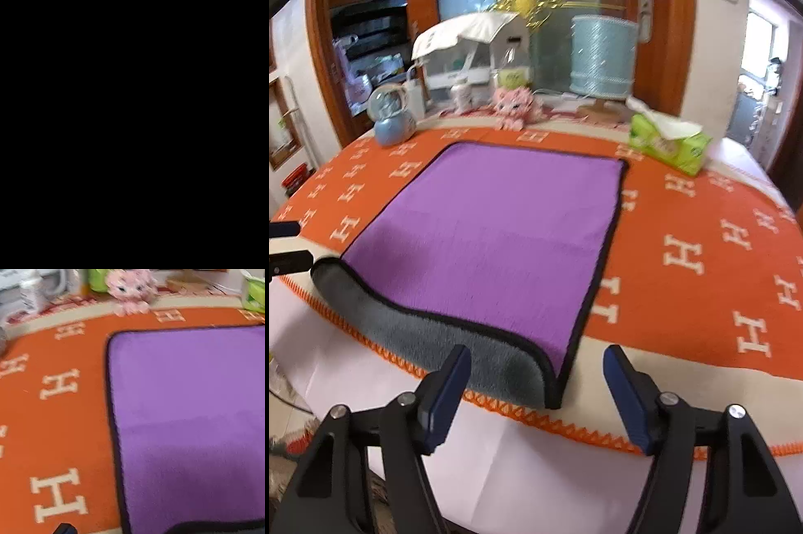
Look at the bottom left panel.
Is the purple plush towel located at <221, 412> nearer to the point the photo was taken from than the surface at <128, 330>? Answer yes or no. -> Yes
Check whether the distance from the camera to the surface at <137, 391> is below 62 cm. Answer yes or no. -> Yes
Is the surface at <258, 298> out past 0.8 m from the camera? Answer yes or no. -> No
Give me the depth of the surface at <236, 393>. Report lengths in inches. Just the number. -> 10.3
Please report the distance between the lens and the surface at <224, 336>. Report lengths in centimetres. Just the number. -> 35.3
